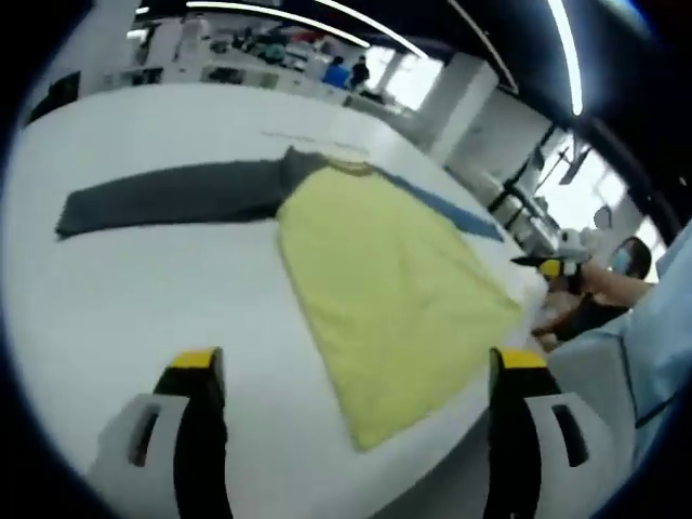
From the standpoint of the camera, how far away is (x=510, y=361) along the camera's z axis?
3.11 inches

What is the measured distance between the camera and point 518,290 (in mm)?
411

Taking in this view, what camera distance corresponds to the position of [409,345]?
206 mm

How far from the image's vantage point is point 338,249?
0.842 ft

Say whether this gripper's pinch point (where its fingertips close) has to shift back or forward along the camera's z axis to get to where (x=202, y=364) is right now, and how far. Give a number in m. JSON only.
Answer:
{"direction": "back", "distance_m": 0.051}

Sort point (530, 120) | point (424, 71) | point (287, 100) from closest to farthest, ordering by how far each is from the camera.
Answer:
1. point (287, 100)
2. point (530, 120)
3. point (424, 71)

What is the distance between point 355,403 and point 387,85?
632.8 cm

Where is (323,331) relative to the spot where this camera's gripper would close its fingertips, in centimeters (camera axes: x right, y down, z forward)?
(-2.3, 1.4, 5.8)

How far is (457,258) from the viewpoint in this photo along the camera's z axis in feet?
1.199

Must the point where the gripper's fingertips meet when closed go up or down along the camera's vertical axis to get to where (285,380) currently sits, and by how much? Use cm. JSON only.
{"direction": "down", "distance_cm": 4.0}

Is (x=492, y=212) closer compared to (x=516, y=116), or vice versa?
(x=492, y=212)

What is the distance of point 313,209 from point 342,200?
6.0cm

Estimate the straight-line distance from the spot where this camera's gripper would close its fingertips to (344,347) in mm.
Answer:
62

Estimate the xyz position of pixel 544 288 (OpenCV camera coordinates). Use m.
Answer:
(0.587, 0.107, 0.527)

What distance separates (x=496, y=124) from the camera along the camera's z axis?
3624 mm

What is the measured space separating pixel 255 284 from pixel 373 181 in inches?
12.64

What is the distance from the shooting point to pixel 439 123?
3.704m

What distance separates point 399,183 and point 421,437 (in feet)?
1.520

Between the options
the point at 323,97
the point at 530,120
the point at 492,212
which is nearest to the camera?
the point at 492,212

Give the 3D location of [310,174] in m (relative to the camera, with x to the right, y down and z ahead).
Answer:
(-0.071, -0.127, 0.350)

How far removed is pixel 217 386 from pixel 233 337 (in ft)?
0.256

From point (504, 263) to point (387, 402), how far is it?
1.543ft

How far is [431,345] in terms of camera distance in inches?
8.55

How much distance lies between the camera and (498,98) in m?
3.404

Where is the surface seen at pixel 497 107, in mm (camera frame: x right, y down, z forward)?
(3080, -3150, 3488)

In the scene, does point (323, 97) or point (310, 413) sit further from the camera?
point (323, 97)
